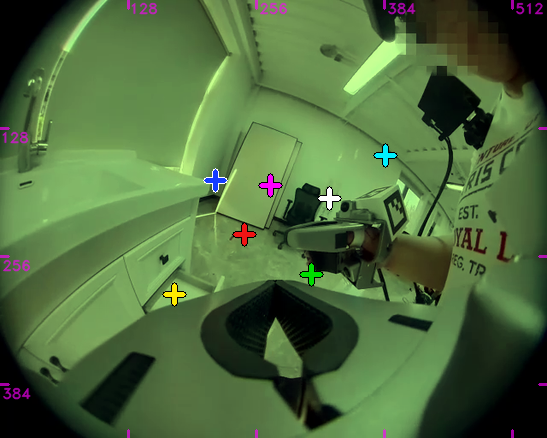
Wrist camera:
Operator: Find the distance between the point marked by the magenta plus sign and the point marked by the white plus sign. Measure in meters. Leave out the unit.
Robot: 1.36
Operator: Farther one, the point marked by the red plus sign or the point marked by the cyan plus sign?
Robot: point marked by the cyan plus sign
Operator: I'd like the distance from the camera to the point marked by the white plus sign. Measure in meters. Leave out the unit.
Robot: 2.69
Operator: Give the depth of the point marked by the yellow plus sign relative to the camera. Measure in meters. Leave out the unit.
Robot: 0.47
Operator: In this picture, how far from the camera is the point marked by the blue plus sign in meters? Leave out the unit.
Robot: 2.63
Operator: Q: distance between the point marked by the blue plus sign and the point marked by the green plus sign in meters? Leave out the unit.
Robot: 2.59
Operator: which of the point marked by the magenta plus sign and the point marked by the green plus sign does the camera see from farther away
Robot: point marked by the magenta plus sign
